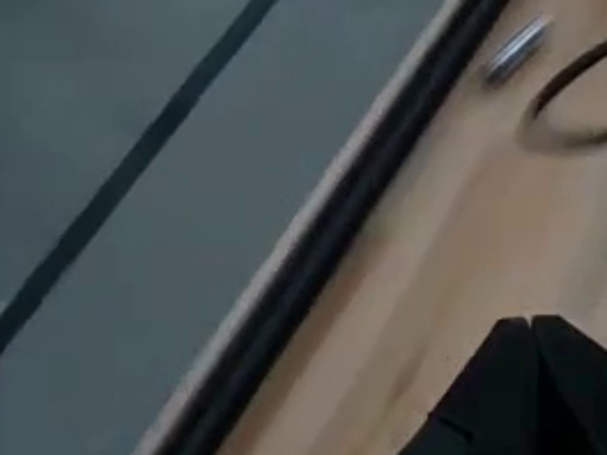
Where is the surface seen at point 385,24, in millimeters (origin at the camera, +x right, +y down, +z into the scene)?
(186, -456, 1664)

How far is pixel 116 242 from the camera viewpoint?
5.313 ft

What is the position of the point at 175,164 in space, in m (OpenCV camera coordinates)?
(-0.261, -0.135, 1.669)

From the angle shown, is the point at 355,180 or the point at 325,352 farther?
the point at 355,180

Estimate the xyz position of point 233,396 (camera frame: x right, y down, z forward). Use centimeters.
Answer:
(-3.2, 8.2, 37.7)

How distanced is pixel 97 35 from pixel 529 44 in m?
1.705

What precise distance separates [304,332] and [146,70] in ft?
5.093

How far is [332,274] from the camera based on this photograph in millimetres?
404

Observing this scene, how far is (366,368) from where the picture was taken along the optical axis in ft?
1.220

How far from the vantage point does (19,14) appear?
2119 mm

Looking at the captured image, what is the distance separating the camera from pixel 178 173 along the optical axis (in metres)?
1.655

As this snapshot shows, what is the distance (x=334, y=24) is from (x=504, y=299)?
1.445 metres

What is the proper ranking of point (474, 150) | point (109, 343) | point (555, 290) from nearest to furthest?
point (555, 290) < point (474, 150) < point (109, 343)

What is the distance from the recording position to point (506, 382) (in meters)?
0.080

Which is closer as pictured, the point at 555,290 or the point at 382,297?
the point at 555,290

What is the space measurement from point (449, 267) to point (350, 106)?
123.2 centimetres

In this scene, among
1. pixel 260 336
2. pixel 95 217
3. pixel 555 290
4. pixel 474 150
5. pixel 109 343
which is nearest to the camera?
pixel 555 290

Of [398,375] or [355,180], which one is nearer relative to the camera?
[398,375]

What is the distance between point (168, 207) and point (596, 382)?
5.144ft

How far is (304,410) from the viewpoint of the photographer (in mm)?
373

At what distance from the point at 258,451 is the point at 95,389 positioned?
116.3cm

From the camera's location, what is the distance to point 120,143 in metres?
1.752

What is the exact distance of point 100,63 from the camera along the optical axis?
75.44 inches
